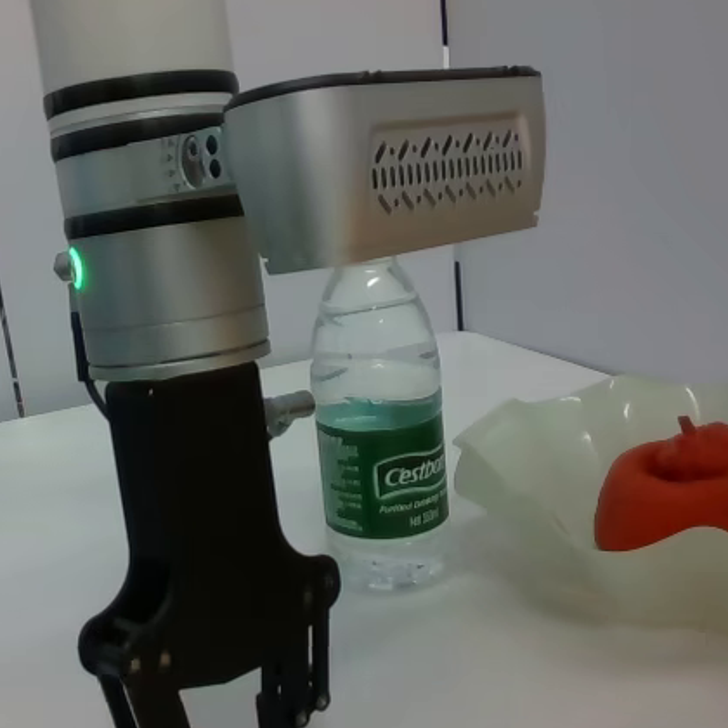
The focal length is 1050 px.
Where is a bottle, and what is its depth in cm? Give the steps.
Pixel: (377, 363)
Edge pixels: (317, 429), (440, 421)
Span in the image = √((440 − 317)² + (429 − 421)²) = 123 px
Actual span ≈ 5.7 cm
Depth = focal length × actual span ÷ span in the image = 1050 × 5.7 ÷ 123 = 48.7 cm
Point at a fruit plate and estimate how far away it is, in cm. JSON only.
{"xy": [534, 458], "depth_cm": 55.2}
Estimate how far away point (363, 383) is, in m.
0.478
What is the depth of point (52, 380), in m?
0.914
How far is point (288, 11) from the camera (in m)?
0.880
